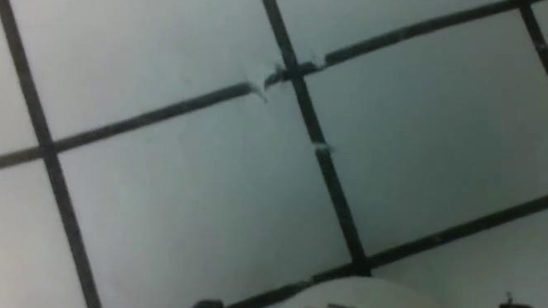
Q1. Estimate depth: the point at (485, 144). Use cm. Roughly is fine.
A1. about 14 cm

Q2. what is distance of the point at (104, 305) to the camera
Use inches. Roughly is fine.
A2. about 5 in

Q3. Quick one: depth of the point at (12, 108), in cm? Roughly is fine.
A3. about 15 cm

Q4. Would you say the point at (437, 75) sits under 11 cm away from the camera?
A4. no

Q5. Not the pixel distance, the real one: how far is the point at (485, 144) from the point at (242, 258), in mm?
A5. about 52 mm

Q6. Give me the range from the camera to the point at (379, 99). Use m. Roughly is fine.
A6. about 0.14 m

